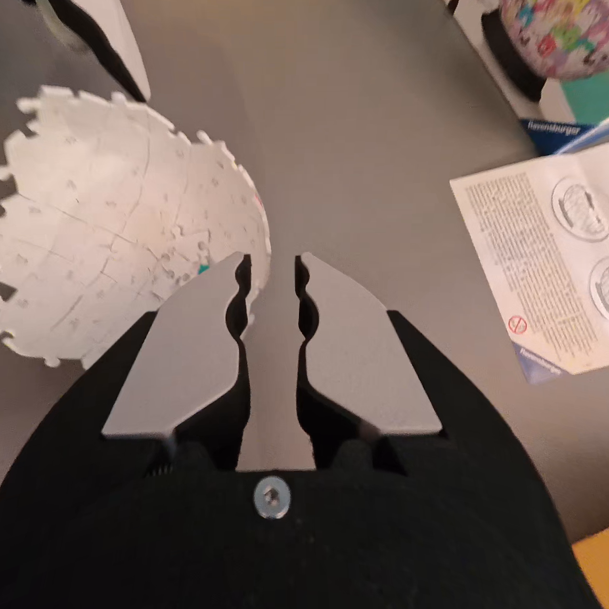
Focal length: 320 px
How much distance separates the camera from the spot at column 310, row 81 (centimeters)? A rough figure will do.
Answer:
23 cm
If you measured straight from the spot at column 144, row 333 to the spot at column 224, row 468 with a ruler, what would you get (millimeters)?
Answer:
138 mm
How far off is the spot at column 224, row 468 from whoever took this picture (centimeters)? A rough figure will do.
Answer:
19 cm
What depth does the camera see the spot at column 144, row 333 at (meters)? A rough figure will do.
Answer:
0.08 m
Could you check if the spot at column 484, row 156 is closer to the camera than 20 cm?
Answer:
nope
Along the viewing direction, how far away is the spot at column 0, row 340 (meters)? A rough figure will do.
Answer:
0.18 m
